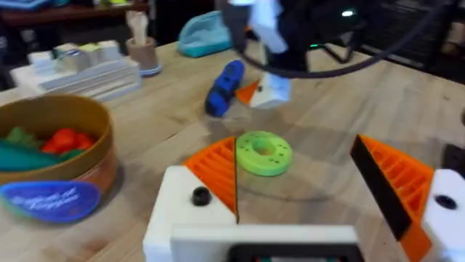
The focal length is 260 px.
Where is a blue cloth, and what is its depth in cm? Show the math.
Location: (204, 36)
Edges: (195, 17), (207, 54)
Size in pixels = √((207 - 195)² + (54 - 17)²) = 39 px
Physical size ≈ 9.7 cm
Depth = focal length × physical size / size in pixels = 260 × 9.7 / 39 = 64.7 cm
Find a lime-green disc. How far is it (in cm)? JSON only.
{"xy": [264, 150], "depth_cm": 43.2}
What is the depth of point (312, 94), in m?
0.611
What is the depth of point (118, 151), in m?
0.400
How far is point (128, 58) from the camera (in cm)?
54.2
